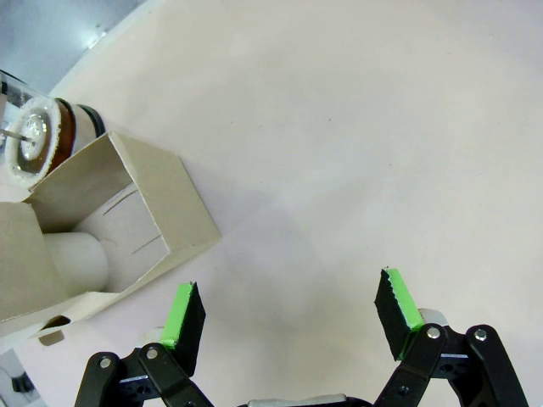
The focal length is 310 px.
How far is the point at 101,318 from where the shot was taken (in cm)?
25.6

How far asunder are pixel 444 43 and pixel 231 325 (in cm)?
31.5

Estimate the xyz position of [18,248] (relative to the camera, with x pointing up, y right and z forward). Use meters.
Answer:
(-0.024, -0.152, 0.139)

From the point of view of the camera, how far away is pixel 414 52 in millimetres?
229

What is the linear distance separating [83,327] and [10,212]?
0.549 feet

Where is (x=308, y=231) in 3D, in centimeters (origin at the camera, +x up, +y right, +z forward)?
(-1.8, 2.8, 23.5)

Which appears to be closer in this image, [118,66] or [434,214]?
[434,214]

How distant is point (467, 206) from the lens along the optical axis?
21.8 centimetres

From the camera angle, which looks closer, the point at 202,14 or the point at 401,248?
the point at 401,248

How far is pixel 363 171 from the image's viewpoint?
0.231 m

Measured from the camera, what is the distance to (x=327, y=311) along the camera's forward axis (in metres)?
0.229

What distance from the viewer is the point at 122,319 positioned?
253 mm

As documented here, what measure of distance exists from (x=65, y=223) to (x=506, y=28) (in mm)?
484

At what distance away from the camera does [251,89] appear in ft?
0.810

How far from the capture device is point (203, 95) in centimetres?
25.2

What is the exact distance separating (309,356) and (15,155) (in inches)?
11.22

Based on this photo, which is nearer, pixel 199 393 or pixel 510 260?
pixel 199 393
